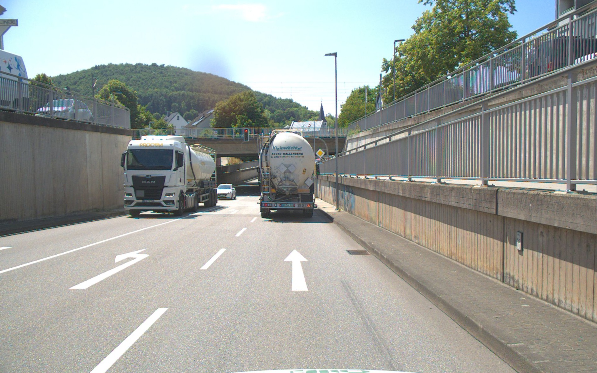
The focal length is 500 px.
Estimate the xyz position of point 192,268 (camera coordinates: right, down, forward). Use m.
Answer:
(-2.06, 1.49, 9.26)

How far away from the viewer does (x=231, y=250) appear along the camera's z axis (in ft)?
38.8

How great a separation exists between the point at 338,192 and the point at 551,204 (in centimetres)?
2474

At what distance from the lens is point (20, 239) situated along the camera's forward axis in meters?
13.9

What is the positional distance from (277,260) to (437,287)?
4.19m

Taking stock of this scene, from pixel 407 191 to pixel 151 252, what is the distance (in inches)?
245

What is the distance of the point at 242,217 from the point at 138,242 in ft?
36.4

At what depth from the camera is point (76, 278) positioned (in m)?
8.28

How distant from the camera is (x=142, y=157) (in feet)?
83.8

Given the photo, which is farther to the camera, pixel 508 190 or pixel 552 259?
pixel 508 190

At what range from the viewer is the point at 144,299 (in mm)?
6629

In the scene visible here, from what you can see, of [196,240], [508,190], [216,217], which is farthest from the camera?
[216,217]

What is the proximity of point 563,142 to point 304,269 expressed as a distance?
196 inches

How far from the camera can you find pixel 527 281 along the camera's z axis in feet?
21.3

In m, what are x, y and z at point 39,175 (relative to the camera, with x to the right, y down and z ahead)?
(-10.18, -0.30, 19.35)

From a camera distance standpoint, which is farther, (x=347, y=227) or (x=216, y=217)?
(x=216, y=217)

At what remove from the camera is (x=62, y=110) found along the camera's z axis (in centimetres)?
2164

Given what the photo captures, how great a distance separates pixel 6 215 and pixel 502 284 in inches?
640

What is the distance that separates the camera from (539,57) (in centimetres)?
1334

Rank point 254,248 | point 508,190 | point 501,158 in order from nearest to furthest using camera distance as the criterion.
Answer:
point 508,190 < point 501,158 < point 254,248

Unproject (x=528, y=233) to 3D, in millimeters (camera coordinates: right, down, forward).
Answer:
(2873, 606, 6422)

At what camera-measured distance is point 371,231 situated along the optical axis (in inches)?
599

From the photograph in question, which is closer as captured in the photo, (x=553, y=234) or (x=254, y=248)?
(x=553, y=234)
